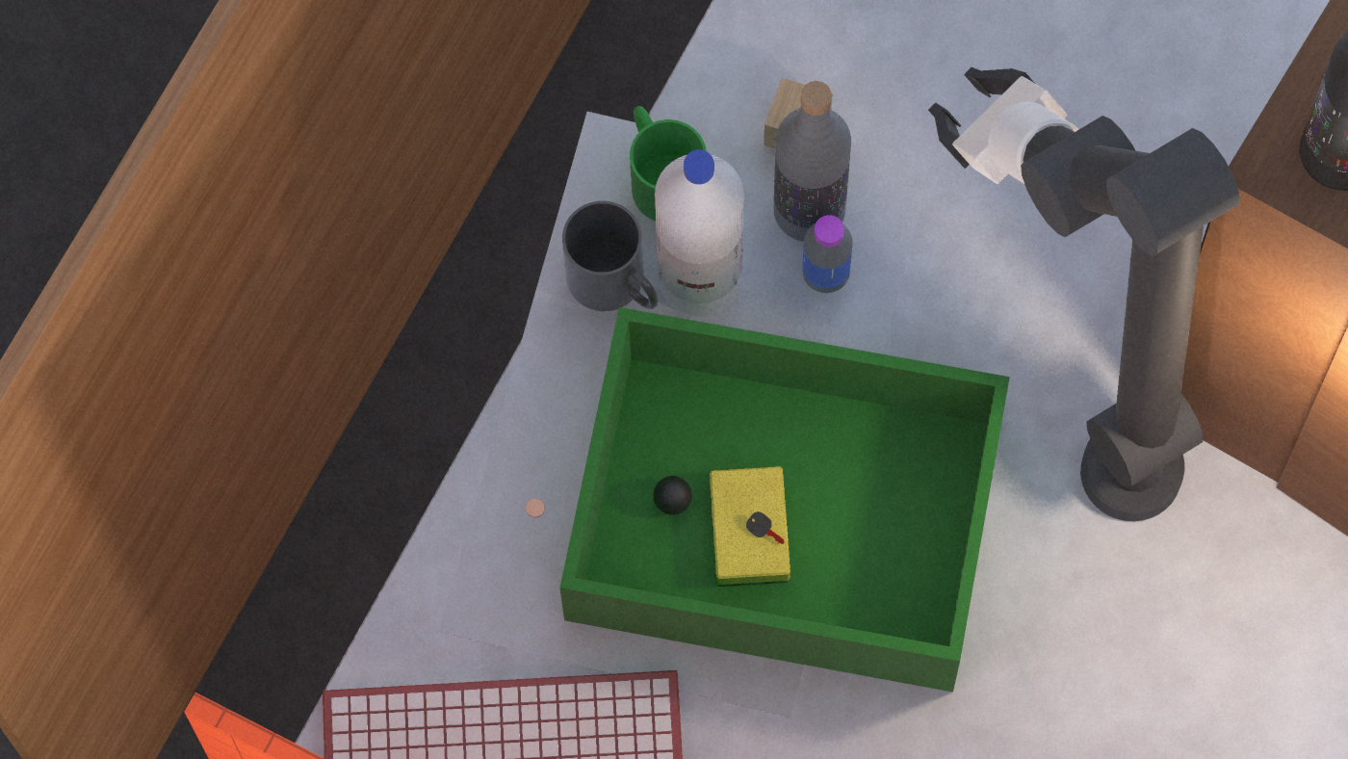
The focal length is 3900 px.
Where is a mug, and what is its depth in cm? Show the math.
Pixel: (606, 257)
Opposite edges: (590, 202), (617, 309)
Span in pixels = √((617 - 590)² + (309 - 202)²) = 110 px
Actual span ≈ 11.8 cm
Depth = focal length × actual span / span in pixels = 3900 × 11.8 / 110 = 418.4 cm
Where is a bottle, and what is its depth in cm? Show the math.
Pixel: (699, 233)
Opposite edges: (657, 233), (742, 233)
Span in pixels = 742 - 657 = 85 px
Actual span ≈ 8.5 cm
Depth = focal length × actual span / span in pixels = 3900 × 8.5 / 85 = 390.0 cm
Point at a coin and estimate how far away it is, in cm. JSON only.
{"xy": [534, 508], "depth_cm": 400.2}
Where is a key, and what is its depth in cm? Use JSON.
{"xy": [762, 527], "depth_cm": 394.8}
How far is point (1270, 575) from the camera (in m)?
3.97
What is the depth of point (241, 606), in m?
4.80
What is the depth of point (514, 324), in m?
4.93
